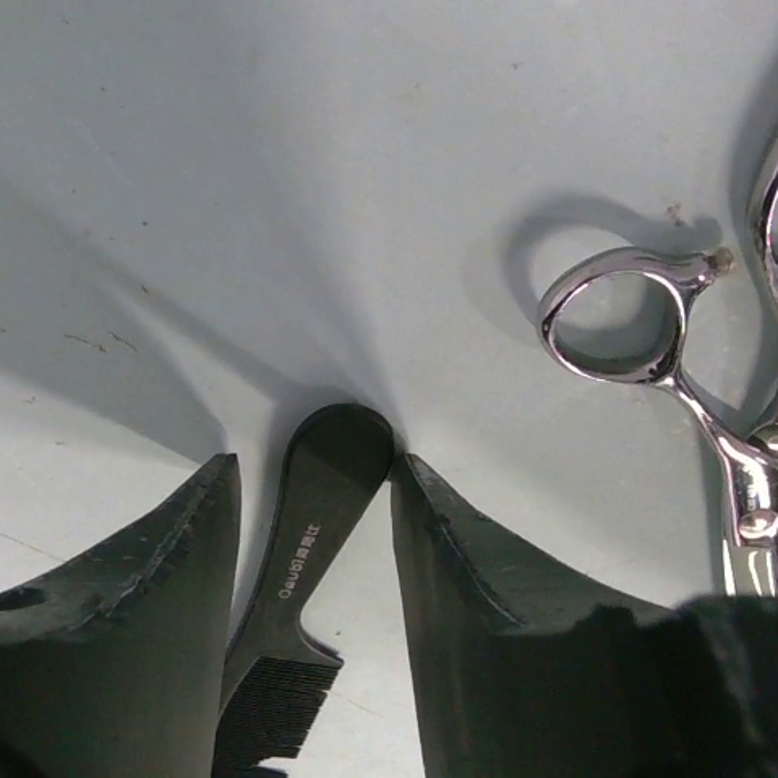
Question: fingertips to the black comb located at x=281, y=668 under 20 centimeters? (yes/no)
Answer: yes

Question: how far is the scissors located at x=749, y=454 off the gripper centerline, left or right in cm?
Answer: right: 8 centimeters

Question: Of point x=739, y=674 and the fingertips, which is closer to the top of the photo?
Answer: the fingertips

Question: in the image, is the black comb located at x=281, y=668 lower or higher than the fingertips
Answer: lower

